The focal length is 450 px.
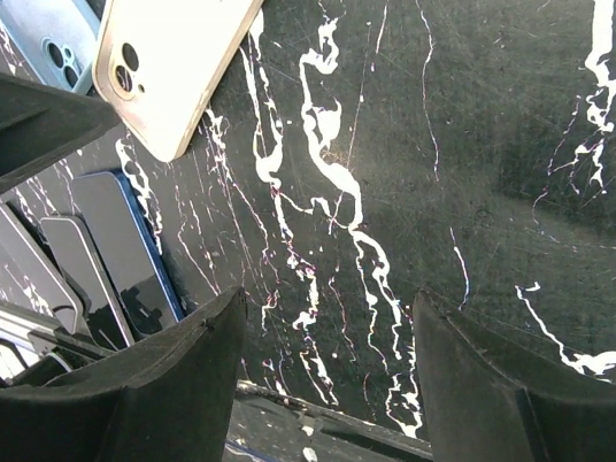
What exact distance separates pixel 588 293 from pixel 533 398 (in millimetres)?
146

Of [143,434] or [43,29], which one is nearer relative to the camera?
[143,434]

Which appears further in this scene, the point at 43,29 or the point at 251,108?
the point at 43,29

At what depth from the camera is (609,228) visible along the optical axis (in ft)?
0.534

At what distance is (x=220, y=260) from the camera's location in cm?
31.3

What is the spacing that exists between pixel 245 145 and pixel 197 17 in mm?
68

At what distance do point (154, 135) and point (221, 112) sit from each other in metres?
0.065

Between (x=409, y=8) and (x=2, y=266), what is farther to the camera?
(x=2, y=266)

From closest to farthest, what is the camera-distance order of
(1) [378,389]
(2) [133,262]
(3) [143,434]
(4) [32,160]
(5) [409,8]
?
(3) [143,434] < (5) [409,8] < (4) [32,160] < (1) [378,389] < (2) [133,262]

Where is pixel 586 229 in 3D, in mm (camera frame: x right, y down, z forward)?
(108, -1, 168)

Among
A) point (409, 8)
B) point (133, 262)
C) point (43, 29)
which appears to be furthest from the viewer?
point (133, 262)

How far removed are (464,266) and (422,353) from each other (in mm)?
87

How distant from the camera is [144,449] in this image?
0.231 feet

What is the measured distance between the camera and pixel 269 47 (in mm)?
216

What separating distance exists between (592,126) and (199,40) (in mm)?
188

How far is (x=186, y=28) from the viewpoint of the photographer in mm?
239

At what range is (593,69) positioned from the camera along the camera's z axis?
14.6 cm

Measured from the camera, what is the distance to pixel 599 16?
0.139m

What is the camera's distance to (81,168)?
36.7 cm

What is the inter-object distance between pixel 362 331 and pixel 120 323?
276mm

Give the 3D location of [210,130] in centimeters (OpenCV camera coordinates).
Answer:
(-5.6, -5.8, 26.3)

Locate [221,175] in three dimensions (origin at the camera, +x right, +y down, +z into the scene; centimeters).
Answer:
(-5.2, -3.3, 27.4)

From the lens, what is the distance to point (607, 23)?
0.139 meters
